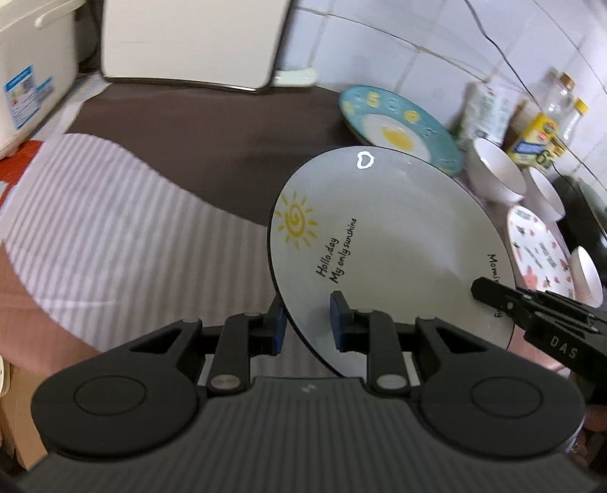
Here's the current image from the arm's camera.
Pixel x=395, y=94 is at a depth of 41.5 cm.
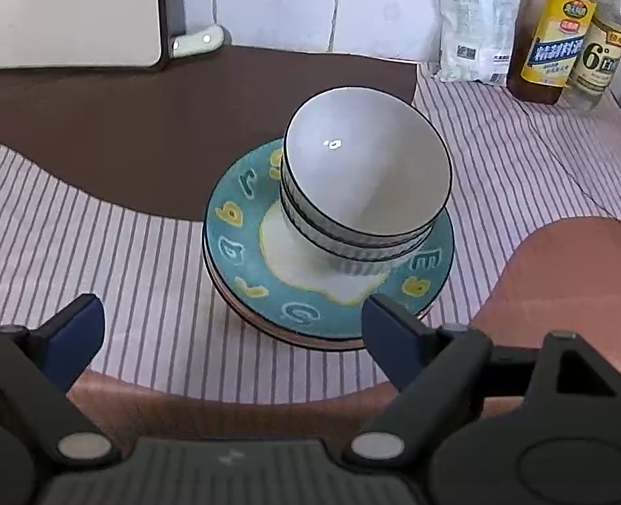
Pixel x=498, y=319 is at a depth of 41.5 cm.
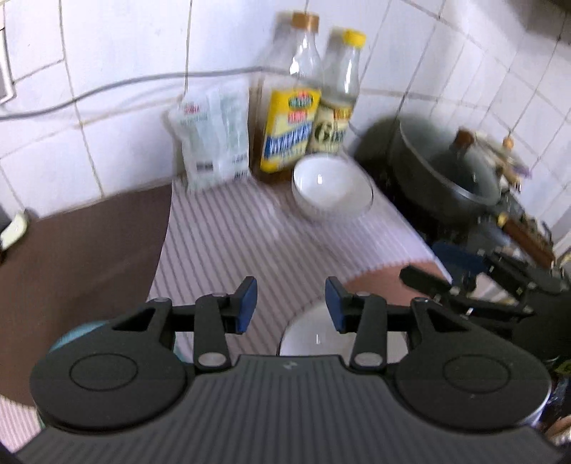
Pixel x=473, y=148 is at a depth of 45.4 cm.
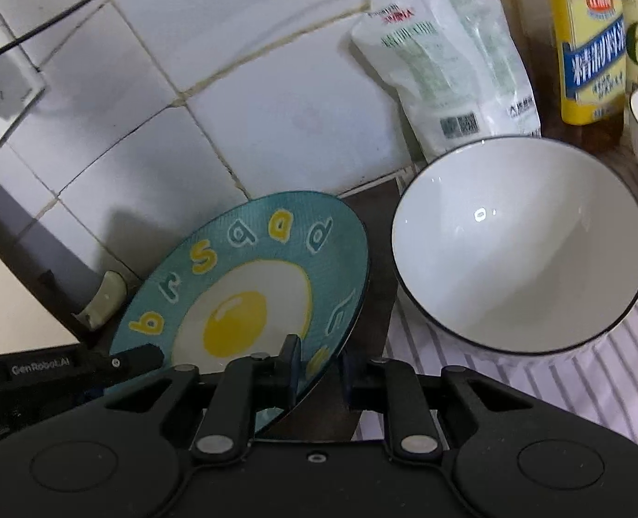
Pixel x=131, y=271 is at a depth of 30.8 cm.
